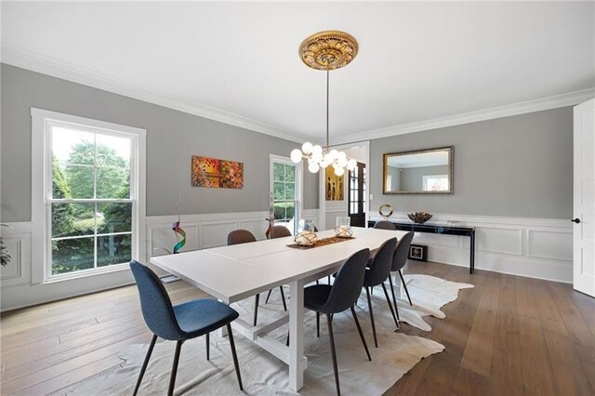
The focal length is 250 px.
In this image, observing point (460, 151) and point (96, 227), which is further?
point (460, 151)

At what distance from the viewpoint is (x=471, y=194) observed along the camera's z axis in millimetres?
4242

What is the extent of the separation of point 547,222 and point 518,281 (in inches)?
38.0

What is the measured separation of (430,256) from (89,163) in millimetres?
5460

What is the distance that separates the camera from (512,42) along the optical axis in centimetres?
223

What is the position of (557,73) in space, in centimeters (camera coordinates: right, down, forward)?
(295, -141, 282)

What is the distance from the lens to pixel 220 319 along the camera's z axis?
5.04 ft

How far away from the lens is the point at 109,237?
317 cm

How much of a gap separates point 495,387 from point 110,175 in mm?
4257

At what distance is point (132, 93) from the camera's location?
3230 millimetres

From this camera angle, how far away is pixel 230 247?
2.25 metres

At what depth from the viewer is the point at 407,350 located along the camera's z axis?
1934 mm

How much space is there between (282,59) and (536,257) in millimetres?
4523

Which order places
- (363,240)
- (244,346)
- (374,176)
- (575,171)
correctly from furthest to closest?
(374,176) → (575,171) → (363,240) → (244,346)

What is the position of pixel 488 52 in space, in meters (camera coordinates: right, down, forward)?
(1.84, -1.40, 2.40)

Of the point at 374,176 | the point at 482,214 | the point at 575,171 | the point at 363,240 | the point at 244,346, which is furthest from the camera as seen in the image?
the point at 374,176

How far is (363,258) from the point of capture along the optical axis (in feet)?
5.50

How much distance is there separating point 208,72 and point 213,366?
287 centimetres

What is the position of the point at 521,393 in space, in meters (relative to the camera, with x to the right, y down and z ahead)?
(1.37, 1.20, 1.52)

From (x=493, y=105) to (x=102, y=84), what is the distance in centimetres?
539

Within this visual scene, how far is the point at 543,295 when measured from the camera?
3053mm

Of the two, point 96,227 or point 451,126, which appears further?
point 451,126

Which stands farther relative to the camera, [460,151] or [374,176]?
[374,176]
